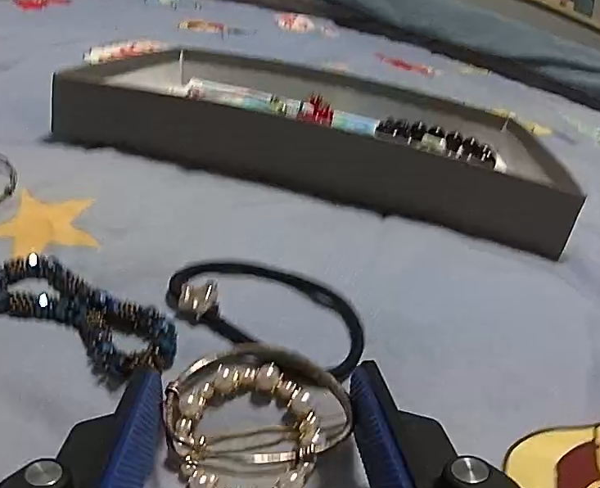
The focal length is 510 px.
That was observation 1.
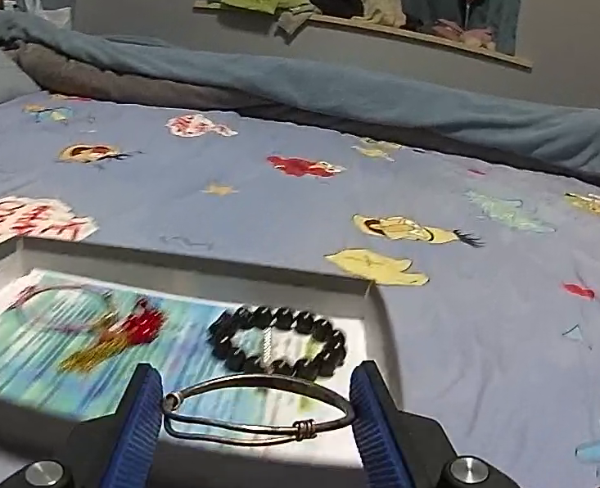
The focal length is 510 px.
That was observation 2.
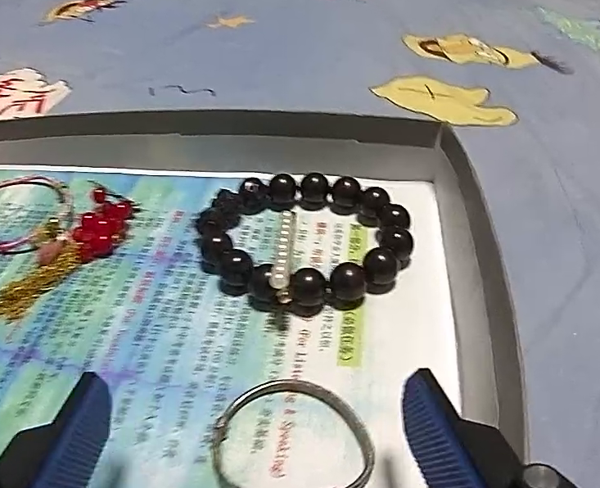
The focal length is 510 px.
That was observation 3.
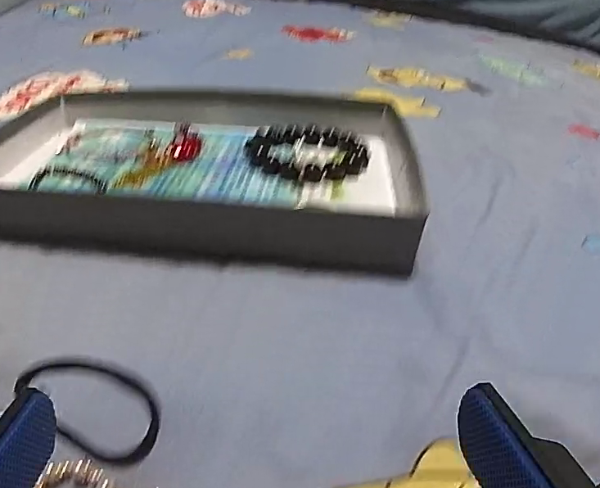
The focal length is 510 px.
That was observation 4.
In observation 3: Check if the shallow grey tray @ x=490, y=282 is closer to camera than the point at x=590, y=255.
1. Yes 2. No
1
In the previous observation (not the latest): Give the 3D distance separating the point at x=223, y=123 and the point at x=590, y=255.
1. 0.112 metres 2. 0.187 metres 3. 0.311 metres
2
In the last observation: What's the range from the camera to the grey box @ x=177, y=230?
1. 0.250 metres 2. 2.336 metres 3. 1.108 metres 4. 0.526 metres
1
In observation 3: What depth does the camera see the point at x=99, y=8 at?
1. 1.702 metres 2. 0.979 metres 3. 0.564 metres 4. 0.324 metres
3
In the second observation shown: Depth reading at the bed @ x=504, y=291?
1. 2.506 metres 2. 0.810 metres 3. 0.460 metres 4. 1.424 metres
3
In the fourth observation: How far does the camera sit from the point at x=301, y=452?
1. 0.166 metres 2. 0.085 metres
1
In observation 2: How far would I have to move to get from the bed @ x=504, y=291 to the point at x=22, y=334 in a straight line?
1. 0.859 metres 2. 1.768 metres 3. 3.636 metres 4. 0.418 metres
4
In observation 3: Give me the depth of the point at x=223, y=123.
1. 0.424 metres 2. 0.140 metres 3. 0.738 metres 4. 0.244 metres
4
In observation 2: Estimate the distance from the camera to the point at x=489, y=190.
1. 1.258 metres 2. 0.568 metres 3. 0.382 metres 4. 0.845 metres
4
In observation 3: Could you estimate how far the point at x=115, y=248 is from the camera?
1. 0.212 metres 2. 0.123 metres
1
